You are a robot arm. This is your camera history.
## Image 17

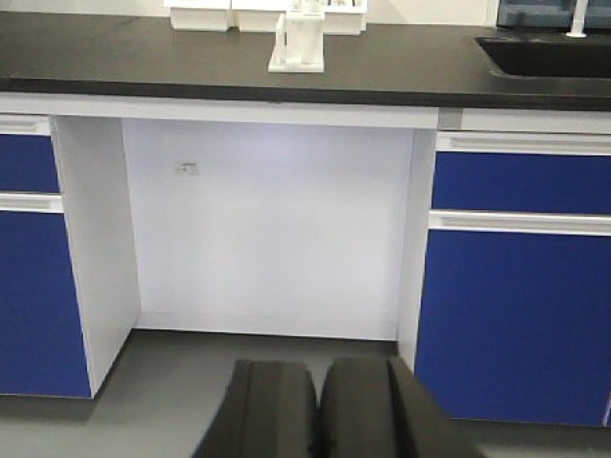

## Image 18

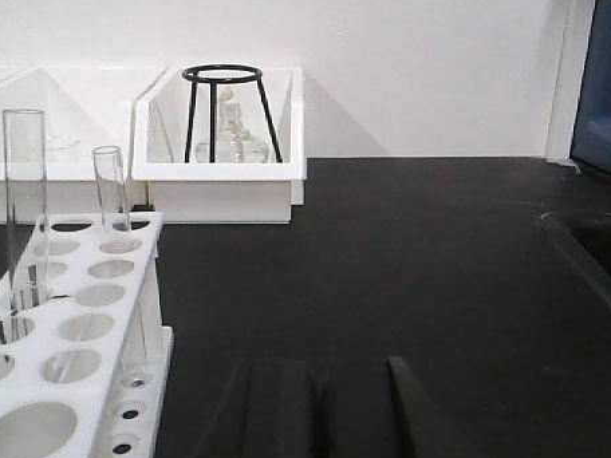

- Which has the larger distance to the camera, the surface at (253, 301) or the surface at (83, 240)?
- The surface at (253, 301).
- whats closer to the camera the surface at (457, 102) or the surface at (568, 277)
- The surface at (568, 277).
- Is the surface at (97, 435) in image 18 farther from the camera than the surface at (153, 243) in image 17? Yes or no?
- No.
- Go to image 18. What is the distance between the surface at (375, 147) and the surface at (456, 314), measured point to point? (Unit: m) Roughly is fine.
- About 0.4 metres.
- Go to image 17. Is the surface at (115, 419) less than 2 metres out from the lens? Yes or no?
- Yes.
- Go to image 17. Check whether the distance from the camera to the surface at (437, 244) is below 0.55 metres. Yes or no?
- No.
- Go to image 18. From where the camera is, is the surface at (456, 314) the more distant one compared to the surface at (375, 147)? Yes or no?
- No.
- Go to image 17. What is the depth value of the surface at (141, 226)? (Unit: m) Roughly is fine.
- About 1.6 metres.
